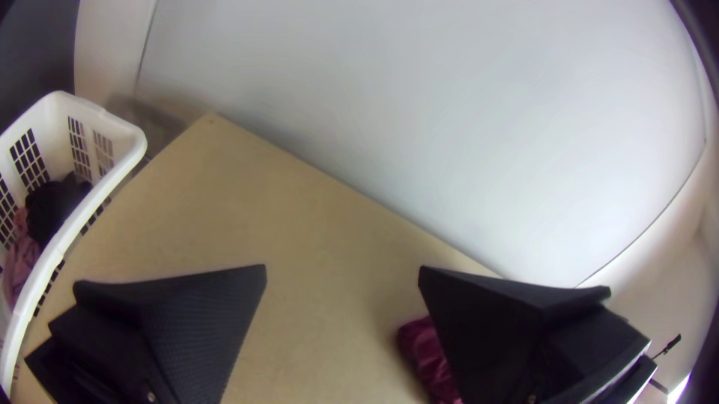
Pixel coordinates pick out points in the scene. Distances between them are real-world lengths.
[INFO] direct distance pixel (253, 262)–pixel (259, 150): 0.23 m
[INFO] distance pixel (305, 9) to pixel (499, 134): 0.47 m
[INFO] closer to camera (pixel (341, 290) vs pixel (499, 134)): pixel (341, 290)
